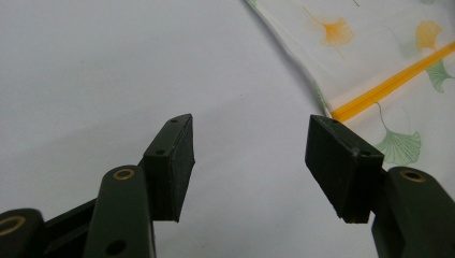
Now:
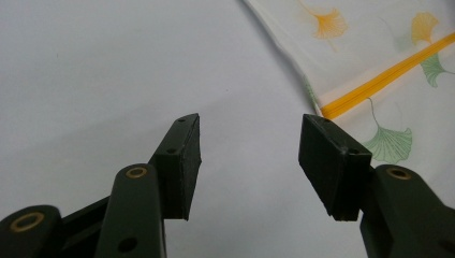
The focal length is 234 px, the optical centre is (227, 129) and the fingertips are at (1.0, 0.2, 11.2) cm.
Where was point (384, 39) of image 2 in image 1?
[390, 46]
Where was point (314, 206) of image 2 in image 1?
[322, 208]
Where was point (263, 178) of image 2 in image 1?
[270, 180]
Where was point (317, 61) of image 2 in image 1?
[326, 67]
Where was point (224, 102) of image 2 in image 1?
[233, 106]
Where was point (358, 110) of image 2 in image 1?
[367, 114]
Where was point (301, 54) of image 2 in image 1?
[310, 60]
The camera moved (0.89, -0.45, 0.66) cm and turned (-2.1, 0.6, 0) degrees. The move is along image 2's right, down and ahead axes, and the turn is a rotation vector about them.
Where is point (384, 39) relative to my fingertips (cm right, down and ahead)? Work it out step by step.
Same point in image 1: (390, 46)
Lens distortion: small
With the camera's turn undone = (390, 46) rotated by (2.1, -0.6, 0) degrees = (389, 37)
Disparity in x = 389 - 384 = 5 px, too small to triangulate
Depth by eye ~ 24.5 cm
Right of the camera ~ 16.7 cm
Down from the camera ~ -9.5 cm
From the fingertips = (right, down, depth) - fingertips = (16.7, -9.5, 24.5) - (1.0, 0.2, 11.2) = (15.7, -9.7, 13.3) cm
Would closing now pinch that exact spot? no
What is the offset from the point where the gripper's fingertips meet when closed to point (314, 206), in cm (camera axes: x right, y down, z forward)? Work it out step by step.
Same point in image 1: (322, 208)
Lens distortion: small
With the camera's turn undone = (322, 208) rotated by (2.1, -0.6, 0) degrees = (318, 198)
Disparity in y = 198 - 206 = -8 px, too small to triangulate
Depth by eye ~ 16.8 cm
Right of the camera = (x - centre x) * depth / focal length = (314 - 227) * 16.8 / 234 = 6.2 cm
Down from the camera = (y - centre y) * depth / focal length = (206 - 129) * 16.8 / 234 = 5.5 cm
From the fingertips = (right, down, depth) - fingertips = (6.2, 5.5, 16.8) - (1.0, 0.2, 11.2) = (5.2, 5.3, 5.6) cm
Would closing now pinch that exact spot? no
